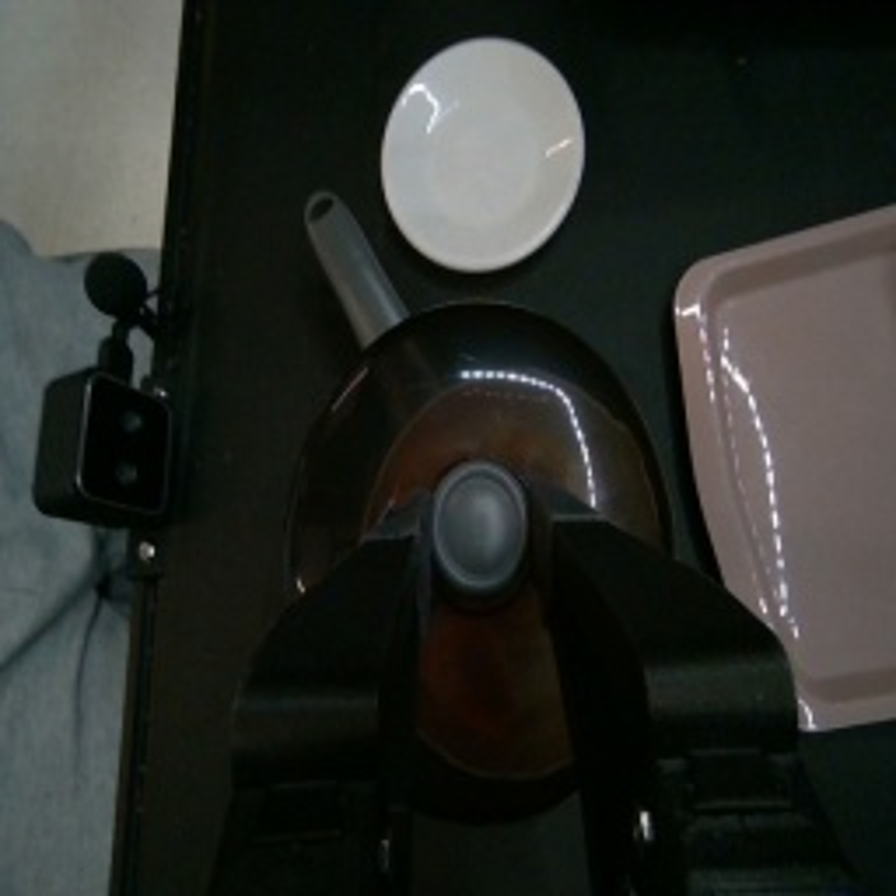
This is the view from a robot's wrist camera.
Question: For a two-finger grasp, how wide is the white plate?
(A) 66.5 cm (B) 10.5 cm (C) 19.4 cm (D) 35.9 cm
Answer: B

Question: Where along the depth axis is the handle, counting from the camera?
(A) 24.9 cm (B) 2.7 cm (C) 5.6 cm (D) 11.8 cm
Answer: A

Question: Find the distance between the white plate and the camera.
(A) 18.5 cm (B) 7.6 cm (C) 28.9 cm (D) 11.8 cm
Answer: C

Question: Checking: how far is the handle at pixel (351,267) from the white plate at pixel (488,152)?
(A) 19.0 cm (B) 38.5 cm (C) 4.6 cm (D) 9.4 cm
Answer: D

